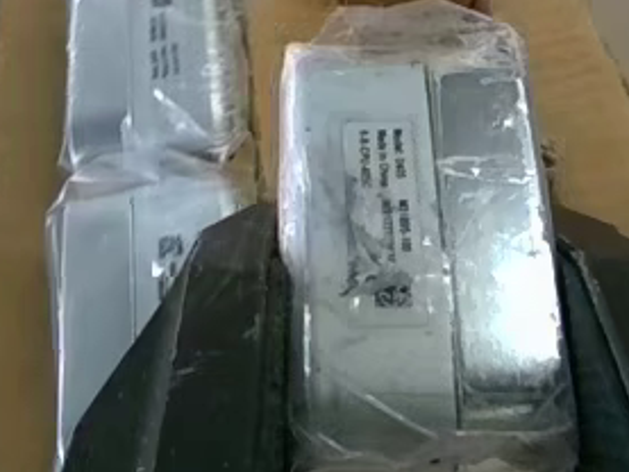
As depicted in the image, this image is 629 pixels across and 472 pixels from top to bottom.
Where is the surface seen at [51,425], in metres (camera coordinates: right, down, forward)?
(-0.033, 0.024, 0.114)

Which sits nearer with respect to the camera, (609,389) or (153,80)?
(609,389)

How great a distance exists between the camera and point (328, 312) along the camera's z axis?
76mm

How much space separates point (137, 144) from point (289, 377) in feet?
0.19

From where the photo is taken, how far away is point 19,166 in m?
0.14

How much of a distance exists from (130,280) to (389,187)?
42mm

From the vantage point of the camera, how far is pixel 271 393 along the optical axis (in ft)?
0.22

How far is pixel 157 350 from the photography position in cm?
7.0

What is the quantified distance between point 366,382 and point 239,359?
0.036 feet

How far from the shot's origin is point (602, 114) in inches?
5.58

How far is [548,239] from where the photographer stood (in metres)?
0.08

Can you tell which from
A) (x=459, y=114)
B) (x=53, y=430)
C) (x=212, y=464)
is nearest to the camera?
(x=212, y=464)

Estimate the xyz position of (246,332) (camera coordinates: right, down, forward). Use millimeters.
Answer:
(-5, 8, 71)

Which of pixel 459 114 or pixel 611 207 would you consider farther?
pixel 611 207

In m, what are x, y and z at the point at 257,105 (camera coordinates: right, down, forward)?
(-0.009, -0.020, 0.137)

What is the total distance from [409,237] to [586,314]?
0.02m

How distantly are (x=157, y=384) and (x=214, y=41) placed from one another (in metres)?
0.08

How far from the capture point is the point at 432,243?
0.08 metres

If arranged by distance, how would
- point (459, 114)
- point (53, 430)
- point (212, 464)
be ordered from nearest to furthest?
point (212, 464) < point (459, 114) < point (53, 430)

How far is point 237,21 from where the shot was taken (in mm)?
141

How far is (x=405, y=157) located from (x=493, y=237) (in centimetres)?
1.1

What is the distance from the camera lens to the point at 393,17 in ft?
0.31
